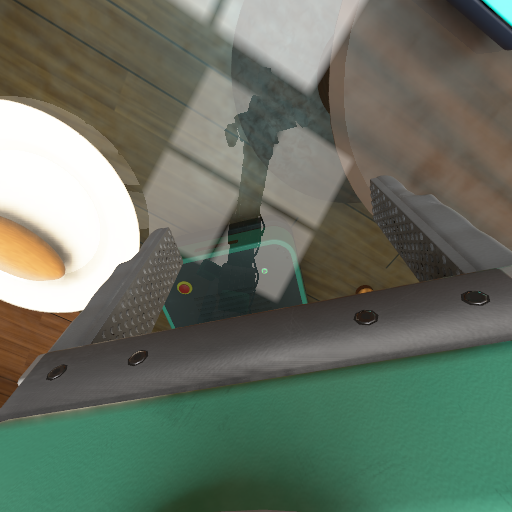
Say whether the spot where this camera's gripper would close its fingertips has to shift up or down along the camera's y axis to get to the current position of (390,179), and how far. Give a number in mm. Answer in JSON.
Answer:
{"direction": "up", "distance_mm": 19}

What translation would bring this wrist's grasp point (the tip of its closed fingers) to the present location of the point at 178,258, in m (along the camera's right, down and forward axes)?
(-0.052, 0.020, 0.005)

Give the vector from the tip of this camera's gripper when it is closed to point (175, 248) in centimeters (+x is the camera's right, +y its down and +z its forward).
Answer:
(-5.4, 1.4, 0.5)

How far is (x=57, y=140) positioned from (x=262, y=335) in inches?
14.40

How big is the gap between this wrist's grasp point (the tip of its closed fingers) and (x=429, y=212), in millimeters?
85

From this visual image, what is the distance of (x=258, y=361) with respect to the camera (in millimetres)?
64

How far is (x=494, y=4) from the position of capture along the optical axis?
0.848 ft

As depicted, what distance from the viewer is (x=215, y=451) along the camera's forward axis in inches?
1.95

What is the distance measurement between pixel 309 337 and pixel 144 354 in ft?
0.12

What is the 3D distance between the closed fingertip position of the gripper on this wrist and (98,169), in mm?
255

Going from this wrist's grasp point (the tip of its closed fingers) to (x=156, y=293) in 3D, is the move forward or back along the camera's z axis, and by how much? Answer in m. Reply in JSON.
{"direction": "back", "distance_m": 0.031}

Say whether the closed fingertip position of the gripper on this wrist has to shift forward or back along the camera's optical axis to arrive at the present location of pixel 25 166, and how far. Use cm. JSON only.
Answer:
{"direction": "forward", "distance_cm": 18.1}

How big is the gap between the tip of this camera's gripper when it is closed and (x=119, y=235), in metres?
0.27

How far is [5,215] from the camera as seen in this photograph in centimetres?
39.4

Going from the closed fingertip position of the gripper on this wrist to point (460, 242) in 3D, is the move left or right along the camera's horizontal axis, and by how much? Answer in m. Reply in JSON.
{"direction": "right", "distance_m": 0.053}

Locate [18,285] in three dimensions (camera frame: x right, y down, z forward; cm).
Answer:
(-30.6, 3.8, 42.8)

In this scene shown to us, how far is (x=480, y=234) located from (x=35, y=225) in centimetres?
44.8

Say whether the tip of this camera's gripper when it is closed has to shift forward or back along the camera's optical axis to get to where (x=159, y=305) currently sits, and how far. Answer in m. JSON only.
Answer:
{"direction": "back", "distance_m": 0.029}

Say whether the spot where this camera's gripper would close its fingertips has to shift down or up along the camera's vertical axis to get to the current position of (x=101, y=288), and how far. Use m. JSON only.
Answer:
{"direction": "down", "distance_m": 0.032}

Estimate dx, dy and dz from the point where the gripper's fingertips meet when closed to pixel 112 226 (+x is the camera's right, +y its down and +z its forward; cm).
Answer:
(-17.5, -1.6, 20.1)
